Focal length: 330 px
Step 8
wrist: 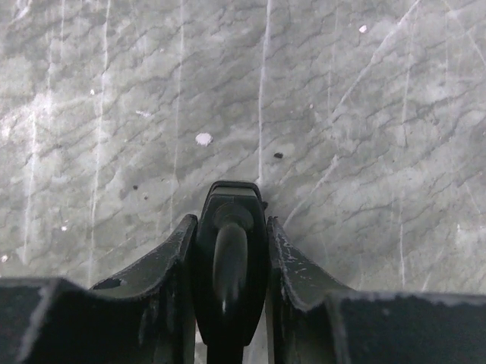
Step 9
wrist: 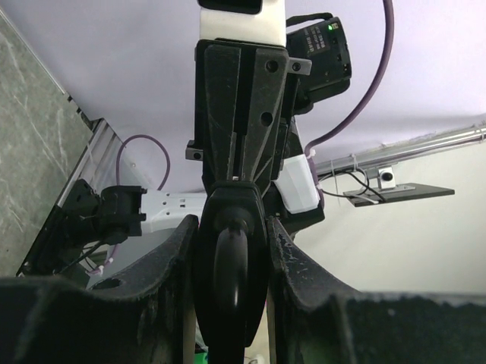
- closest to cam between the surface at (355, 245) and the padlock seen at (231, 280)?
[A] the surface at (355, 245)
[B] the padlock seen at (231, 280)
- B
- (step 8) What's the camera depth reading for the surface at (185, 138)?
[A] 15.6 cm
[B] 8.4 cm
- A
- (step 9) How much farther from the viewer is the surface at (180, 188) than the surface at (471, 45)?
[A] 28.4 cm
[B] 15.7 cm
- A
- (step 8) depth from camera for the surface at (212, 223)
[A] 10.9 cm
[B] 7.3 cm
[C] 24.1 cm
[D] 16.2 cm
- A
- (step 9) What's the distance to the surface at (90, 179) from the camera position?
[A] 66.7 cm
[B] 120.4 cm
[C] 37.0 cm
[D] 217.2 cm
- A
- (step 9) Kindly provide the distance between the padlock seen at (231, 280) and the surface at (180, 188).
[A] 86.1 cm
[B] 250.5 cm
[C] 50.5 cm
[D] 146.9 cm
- A
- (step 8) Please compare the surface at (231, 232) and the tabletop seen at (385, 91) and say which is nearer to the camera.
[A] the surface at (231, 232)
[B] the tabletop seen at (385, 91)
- A
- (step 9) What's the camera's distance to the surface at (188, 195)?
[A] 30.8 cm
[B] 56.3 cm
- B
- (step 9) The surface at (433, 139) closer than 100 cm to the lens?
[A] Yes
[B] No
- A
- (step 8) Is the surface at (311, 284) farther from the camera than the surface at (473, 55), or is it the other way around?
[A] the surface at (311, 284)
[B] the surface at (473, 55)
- B
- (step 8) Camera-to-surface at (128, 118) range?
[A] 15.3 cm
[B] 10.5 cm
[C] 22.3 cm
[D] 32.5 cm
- A
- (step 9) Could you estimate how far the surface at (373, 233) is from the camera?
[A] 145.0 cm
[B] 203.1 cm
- A
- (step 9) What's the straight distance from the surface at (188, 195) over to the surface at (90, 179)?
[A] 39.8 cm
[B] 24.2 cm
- B
